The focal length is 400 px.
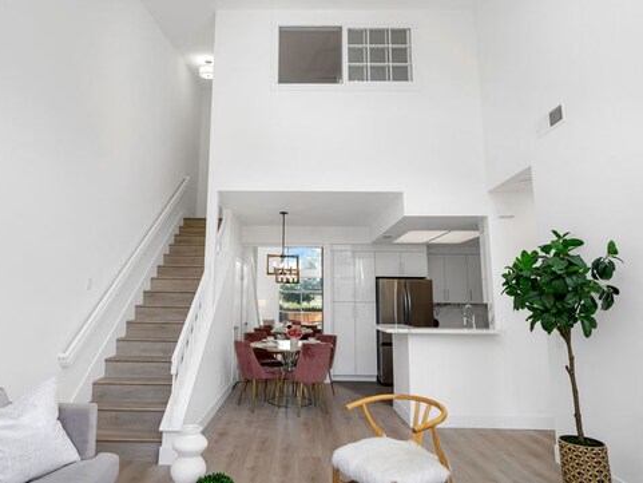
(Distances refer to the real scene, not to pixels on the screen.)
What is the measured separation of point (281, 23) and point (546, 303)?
14.9 ft

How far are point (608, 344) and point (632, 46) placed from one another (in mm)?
2087

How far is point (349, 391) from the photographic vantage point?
6.30 metres

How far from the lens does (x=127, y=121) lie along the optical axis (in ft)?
15.3

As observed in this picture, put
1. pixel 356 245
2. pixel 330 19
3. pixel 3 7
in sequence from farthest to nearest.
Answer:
pixel 356 245
pixel 330 19
pixel 3 7

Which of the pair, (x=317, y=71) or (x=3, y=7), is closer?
(x=3, y=7)

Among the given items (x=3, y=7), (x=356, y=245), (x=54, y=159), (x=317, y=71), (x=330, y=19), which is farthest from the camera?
(x=356, y=245)

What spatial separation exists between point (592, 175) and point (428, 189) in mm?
1855

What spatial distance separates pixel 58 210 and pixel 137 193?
64.8 inches

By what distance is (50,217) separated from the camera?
322cm

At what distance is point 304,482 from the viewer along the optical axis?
9.87ft

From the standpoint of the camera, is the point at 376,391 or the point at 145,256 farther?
the point at 376,391

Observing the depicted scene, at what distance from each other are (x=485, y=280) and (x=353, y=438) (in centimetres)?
254

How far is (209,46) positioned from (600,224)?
227 inches

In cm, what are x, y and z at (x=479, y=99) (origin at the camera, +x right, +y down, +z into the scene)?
(194, -176, 509)

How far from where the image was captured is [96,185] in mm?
3976

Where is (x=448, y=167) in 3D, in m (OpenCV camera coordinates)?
(1.53, -0.89, 4.95)

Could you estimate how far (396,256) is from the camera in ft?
24.9

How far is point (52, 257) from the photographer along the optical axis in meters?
3.25

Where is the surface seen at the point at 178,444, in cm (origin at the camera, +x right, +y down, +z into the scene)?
(-70, 100, 189)

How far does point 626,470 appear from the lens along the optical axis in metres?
2.89

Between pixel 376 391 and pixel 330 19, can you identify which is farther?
pixel 376 391

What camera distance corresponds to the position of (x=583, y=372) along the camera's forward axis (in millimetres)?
3316
